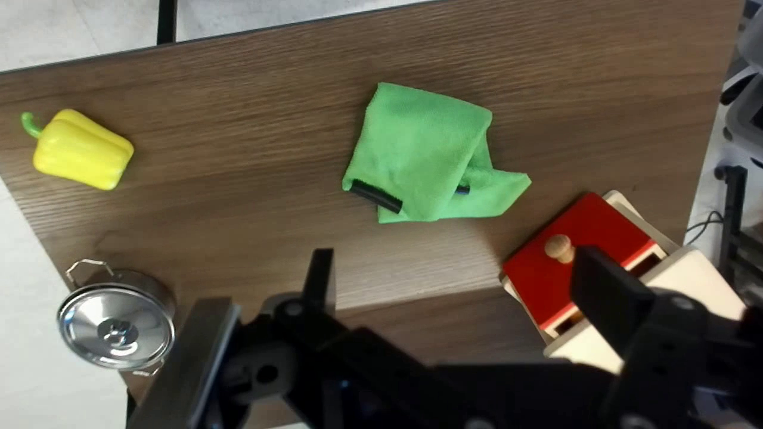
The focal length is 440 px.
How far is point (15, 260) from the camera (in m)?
1.178
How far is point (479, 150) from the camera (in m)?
0.380
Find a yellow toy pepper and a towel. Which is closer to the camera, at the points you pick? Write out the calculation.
Yellow toy pepper: pixel (83, 154), depth ≈ 33.3 cm
Towel: pixel (422, 155), depth ≈ 36.8 cm
Comparison: 33.3 < 36.8
Closer: yellow toy pepper
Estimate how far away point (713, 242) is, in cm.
132.9
